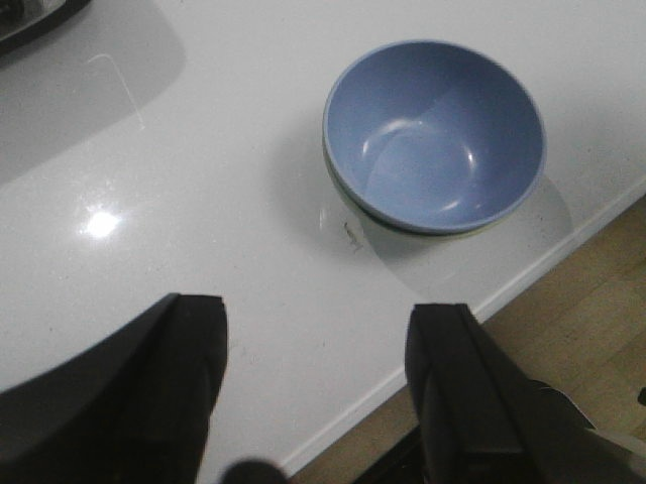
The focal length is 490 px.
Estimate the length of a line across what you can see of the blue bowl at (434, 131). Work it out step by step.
True size ≈ 13.2 cm
Edge pixels: (324, 137), (543, 137)
Apparent size = 543 - 324 = 219 px
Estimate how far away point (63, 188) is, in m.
0.357
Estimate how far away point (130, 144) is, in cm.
37.4
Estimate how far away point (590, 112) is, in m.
0.388
